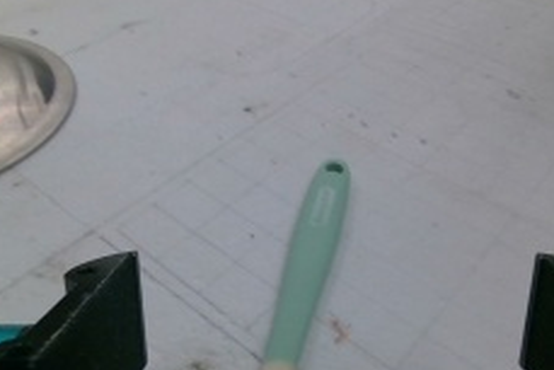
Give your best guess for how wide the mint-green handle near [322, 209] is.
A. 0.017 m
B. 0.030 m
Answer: A.
